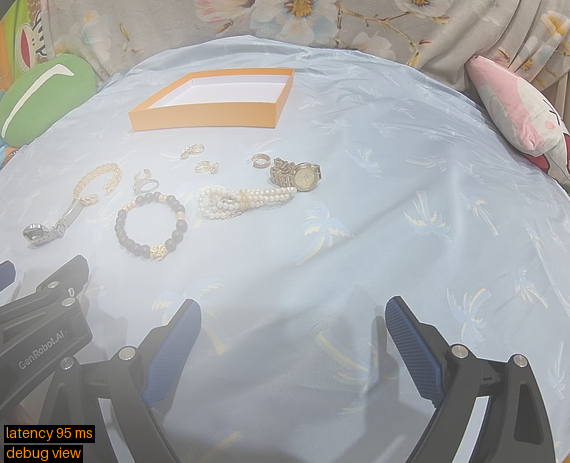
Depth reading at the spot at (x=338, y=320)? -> The spot at (x=338, y=320) sits about 12.1 centimeters away.
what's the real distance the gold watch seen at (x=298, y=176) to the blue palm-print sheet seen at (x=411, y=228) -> approx 9.3 centimeters
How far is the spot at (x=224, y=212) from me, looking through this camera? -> Its depth is about 16.9 centimeters.
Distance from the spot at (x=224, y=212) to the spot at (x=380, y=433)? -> It's about 16.5 centimeters.
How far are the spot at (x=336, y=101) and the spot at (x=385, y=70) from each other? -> Around 26.6 centimeters.
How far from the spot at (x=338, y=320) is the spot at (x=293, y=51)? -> About 55.6 centimeters, straight-line.
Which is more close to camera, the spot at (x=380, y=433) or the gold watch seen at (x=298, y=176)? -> The spot at (x=380, y=433) is closer.
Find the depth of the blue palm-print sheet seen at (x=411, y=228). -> That's 16.4 centimeters.
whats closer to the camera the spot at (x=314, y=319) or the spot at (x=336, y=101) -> The spot at (x=314, y=319) is nearer.
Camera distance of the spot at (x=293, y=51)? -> Somewhere near 44.5 centimeters.
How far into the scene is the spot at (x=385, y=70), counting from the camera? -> The camera is 44.9 centimeters from the spot at (x=385, y=70).
